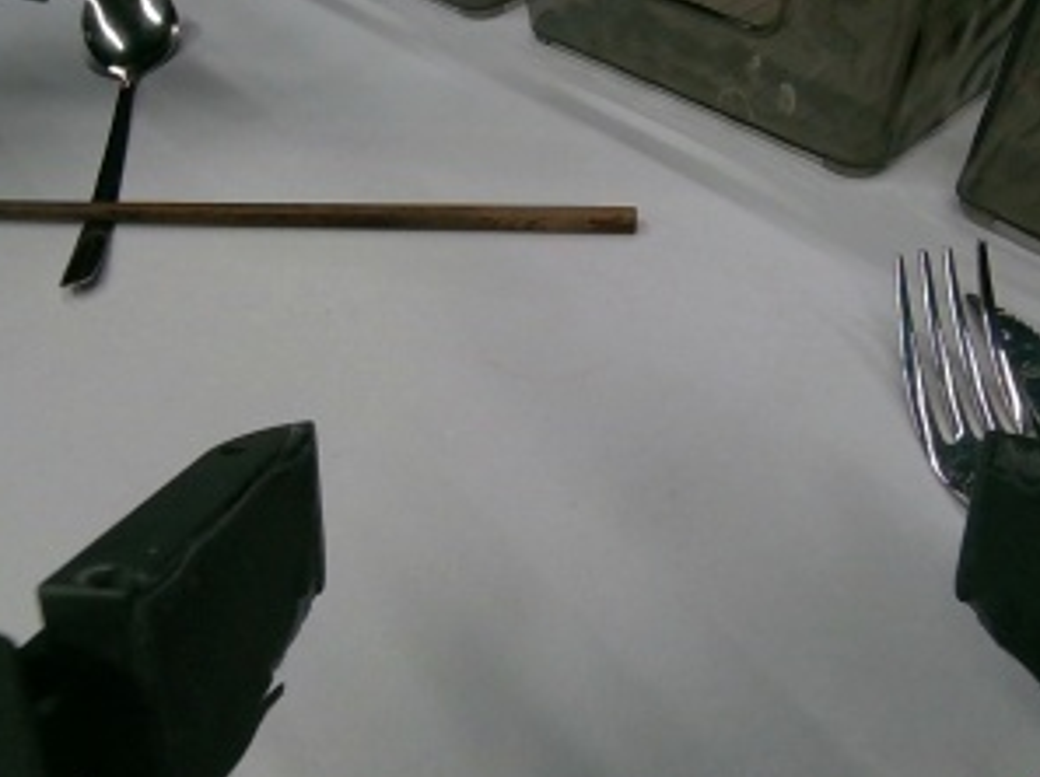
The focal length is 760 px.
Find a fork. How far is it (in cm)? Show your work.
Location: (964, 393)
Edges: (903, 386), (1005, 359)
Span in the image = sqrt((1005 - 903)^2 + (386 - 359)^2) = 106 px
Actual span: about 2.4 cm
Depth = focal length * actual span / span in the image = 760 * 2.4 / 106 = 17.2 cm
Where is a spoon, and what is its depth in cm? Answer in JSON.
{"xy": [127, 22], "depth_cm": 29.8}
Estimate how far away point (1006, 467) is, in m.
0.08
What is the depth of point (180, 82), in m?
0.29
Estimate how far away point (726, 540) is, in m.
0.15
